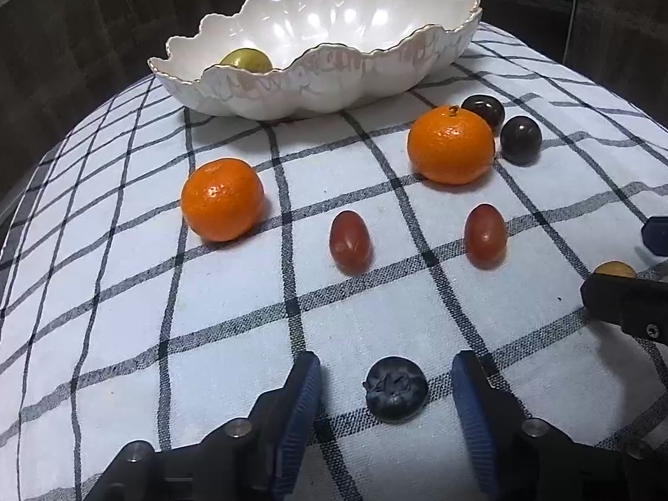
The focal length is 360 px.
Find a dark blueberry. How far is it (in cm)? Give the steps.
Pixel: (397, 389)
Edges: (390, 356), (401, 421)
Apparent size = √((401 - 390)² + (421 - 356)²) = 66 px
Physical size ≈ 2.2 cm
Distance = focal length × physical size / apparent size = 360 × 2.2 / 66 = 12.0 cm
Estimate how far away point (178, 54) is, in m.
0.25
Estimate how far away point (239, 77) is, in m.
0.17
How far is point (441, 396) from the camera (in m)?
0.12
